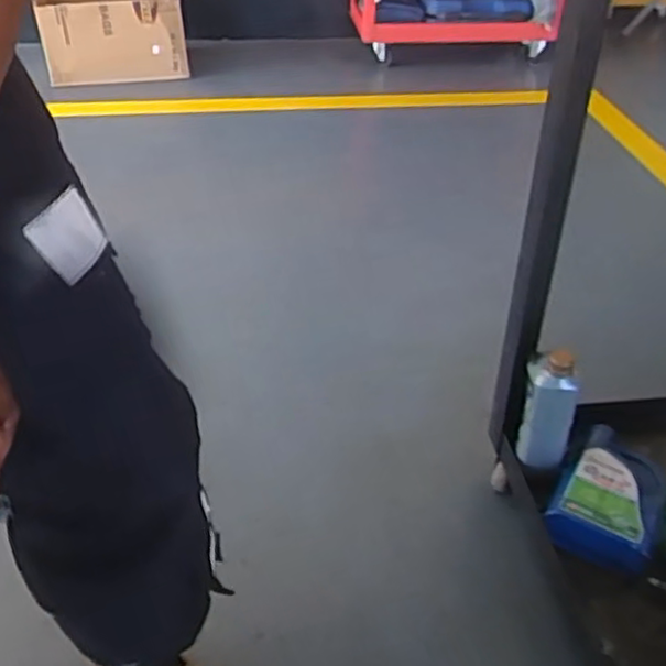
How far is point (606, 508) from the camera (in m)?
0.987
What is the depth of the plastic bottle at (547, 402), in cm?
99.3
